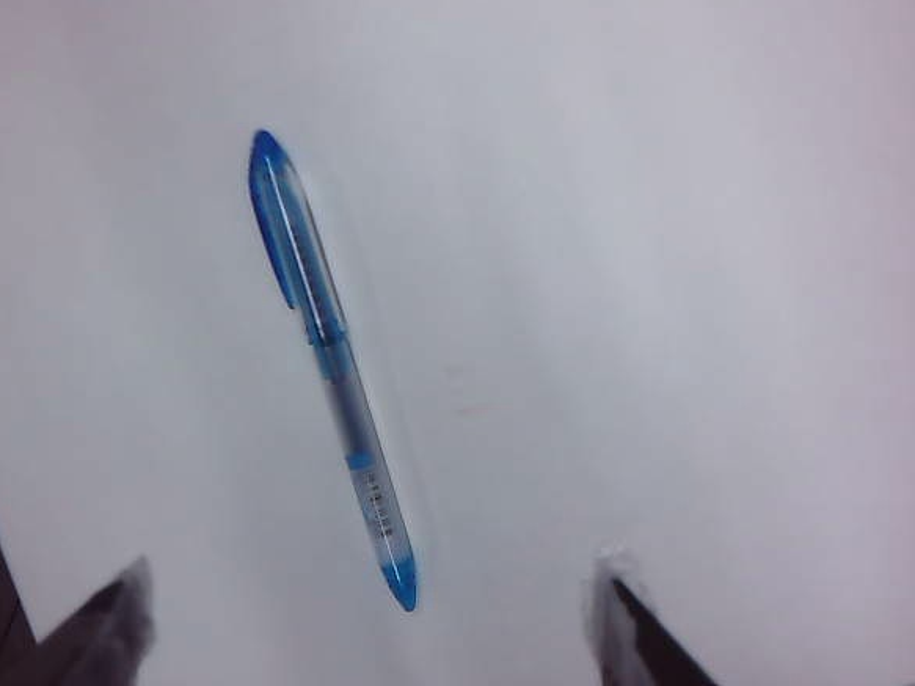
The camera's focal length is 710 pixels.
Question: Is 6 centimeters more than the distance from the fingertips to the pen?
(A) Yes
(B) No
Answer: (B)

